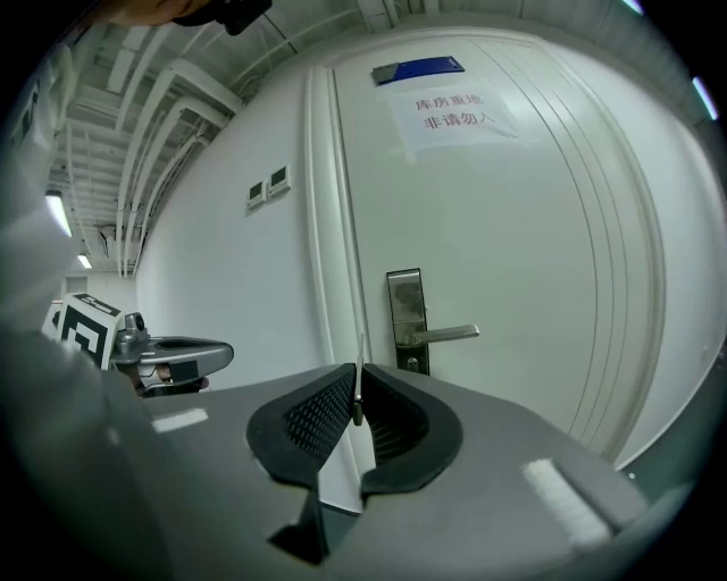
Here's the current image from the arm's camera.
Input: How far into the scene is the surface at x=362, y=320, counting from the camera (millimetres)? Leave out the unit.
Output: 383
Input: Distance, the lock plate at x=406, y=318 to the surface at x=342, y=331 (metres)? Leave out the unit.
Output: 0.15
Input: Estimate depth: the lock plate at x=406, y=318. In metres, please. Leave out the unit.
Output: 0.34
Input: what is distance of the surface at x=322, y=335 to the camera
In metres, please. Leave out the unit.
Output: 0.39
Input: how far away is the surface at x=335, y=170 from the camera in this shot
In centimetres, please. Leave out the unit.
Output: 39
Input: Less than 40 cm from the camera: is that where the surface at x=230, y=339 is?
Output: no
